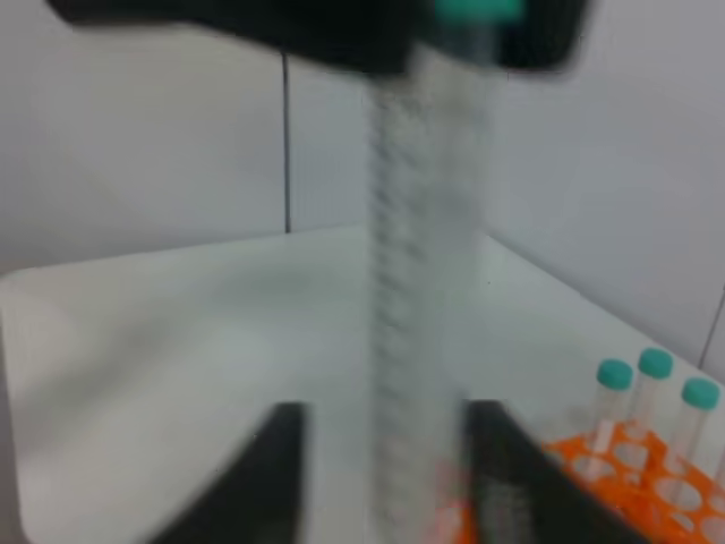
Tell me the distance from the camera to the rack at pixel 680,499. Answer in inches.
17.4 inches.
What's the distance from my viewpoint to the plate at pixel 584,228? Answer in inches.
No plate in view.
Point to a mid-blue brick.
Can't see any mid-blue brick.
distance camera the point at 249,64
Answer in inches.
30.8 inches.
